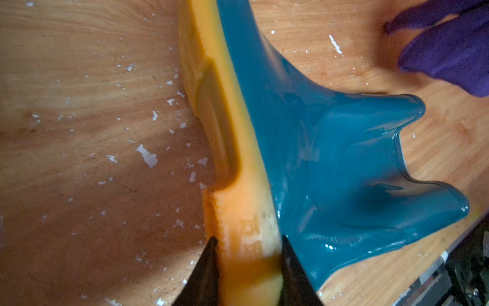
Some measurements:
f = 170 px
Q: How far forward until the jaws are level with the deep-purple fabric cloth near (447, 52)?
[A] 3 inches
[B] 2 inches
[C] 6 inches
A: [C] 6 inches
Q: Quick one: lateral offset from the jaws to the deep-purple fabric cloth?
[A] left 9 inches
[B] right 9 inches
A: [B] right 9 inches
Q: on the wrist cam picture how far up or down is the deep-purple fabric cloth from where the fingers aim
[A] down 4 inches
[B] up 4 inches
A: [B] up 4 inches
